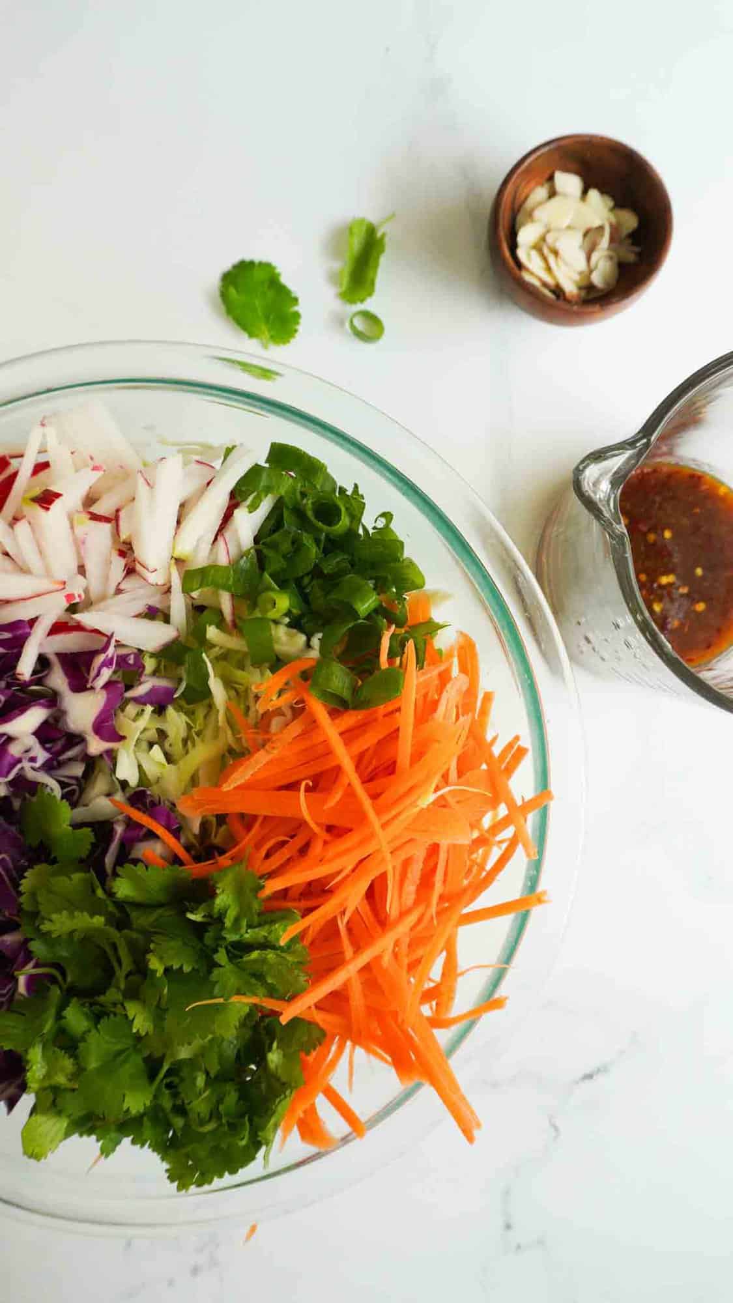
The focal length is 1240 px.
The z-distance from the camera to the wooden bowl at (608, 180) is 18.4 inches.
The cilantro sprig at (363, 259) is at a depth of 18.3 inches.
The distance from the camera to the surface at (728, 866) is 19.3 inches.
